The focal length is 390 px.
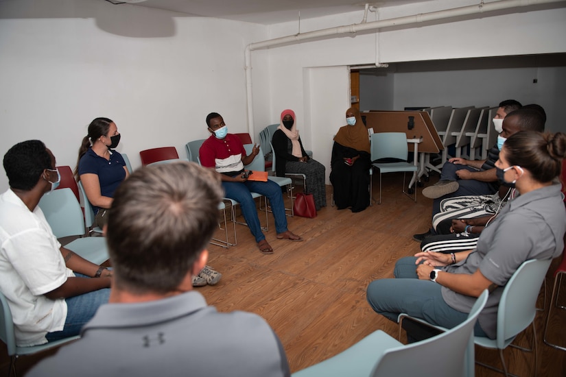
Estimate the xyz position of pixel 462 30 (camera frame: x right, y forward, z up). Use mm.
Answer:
(2048, 4438, 1802)

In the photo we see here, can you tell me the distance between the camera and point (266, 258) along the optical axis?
3697mm

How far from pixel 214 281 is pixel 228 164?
1420 millimetres

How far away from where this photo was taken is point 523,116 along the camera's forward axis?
9.04 feet

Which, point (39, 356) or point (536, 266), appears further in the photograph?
point (39, 356)

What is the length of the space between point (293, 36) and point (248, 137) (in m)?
1.52

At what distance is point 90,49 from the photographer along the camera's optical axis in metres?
4.05

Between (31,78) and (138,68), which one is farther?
(138,68)

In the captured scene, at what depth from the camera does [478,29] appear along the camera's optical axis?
434cm

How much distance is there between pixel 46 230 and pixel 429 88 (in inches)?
328

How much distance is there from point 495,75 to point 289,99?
4400 mm

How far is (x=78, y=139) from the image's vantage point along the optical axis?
13.3ft

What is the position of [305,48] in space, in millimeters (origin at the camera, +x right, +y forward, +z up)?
(335, 5770, 2079)

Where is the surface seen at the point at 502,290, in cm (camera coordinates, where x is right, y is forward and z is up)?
(93, 164, -43)

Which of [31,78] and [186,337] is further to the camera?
[31,78]

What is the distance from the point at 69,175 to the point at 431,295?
3366 millimetres

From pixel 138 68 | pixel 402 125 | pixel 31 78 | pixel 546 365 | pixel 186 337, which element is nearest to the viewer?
pixel 186 337

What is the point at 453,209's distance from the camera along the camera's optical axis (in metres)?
3.15

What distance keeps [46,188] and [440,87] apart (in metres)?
8.19

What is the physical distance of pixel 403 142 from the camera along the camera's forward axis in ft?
17.3

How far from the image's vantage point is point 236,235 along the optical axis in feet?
14.2

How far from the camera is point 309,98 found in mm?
6102

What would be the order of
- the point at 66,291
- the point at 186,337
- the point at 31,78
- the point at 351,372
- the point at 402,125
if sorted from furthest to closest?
1. the point at 402,125
2. the point at 31,78
3. the point at 66,291
4. the point at 351,372
5. the point at 186,337
